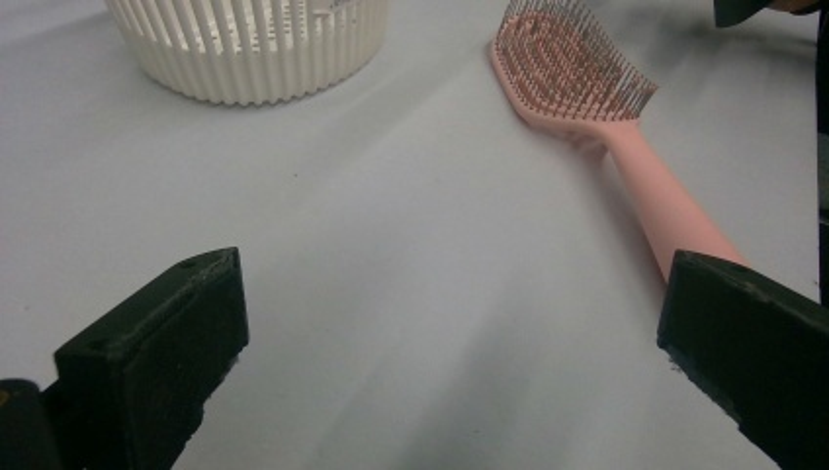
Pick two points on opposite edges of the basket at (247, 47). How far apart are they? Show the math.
Real size ≈ 12.7 cm
Edge pixels: (131, 52), (376, 52)
Size in the image = 376 − 131 = 245 px
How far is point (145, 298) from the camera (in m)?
0.068
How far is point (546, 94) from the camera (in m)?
0.241
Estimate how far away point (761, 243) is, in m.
0.207
